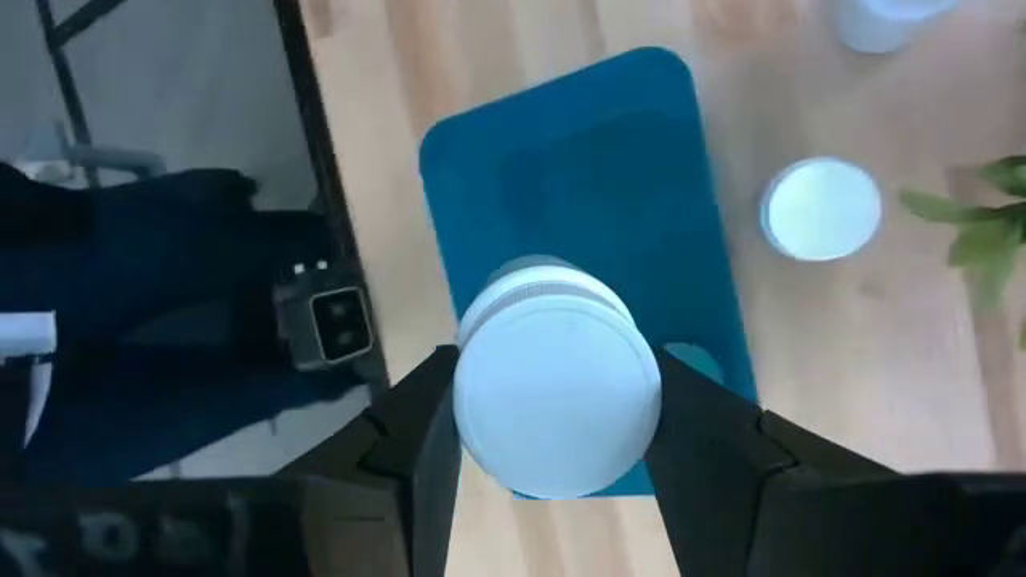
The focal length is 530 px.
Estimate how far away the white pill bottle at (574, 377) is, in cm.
8.8
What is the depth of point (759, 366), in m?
0.26
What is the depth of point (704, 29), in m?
0.25
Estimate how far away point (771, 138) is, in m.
0.25
